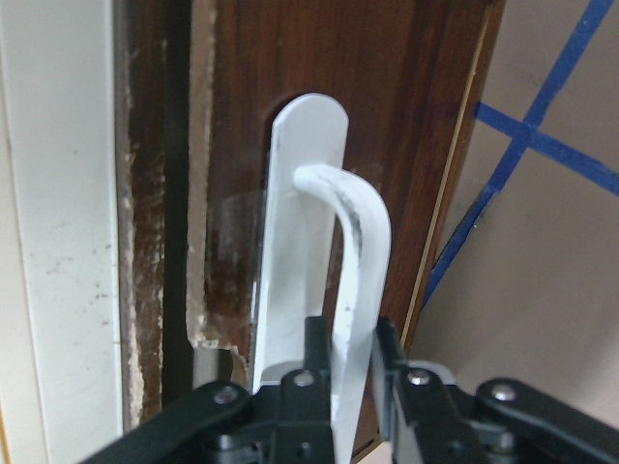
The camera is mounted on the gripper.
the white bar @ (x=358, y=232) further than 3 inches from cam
yes
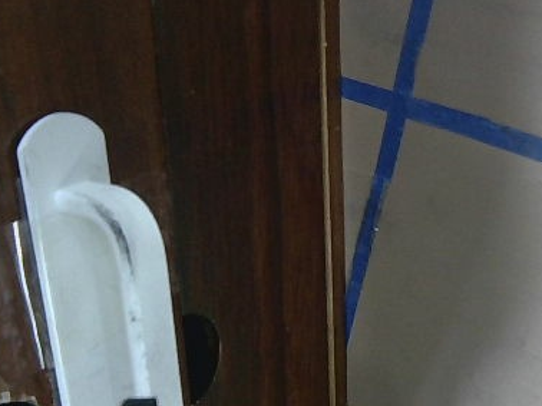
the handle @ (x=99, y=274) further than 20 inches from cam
no
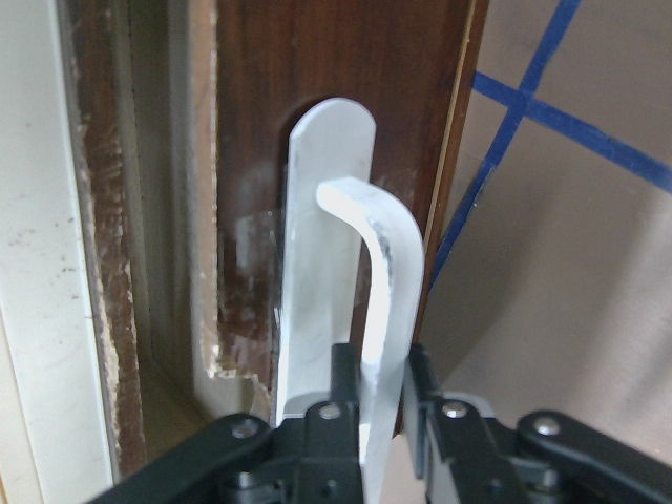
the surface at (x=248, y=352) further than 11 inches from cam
no
